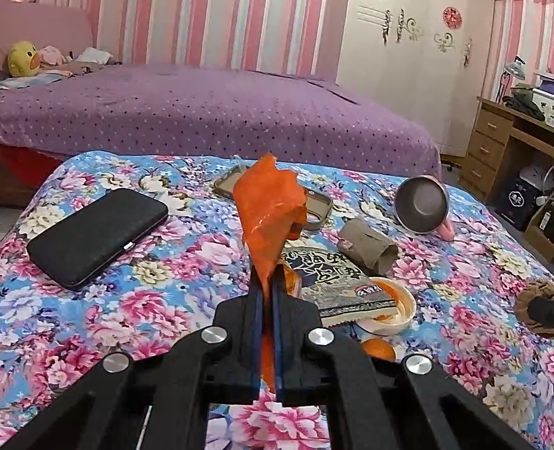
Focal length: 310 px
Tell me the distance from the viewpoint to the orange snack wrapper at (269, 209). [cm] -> 11.0 cm.
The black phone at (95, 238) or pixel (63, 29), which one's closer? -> The black phone at (95, 238).
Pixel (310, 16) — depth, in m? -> 2.415 m.
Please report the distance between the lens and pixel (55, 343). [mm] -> 172 mm.
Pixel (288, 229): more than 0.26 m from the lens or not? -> No.
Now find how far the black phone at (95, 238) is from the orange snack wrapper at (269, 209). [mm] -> 229 mm.
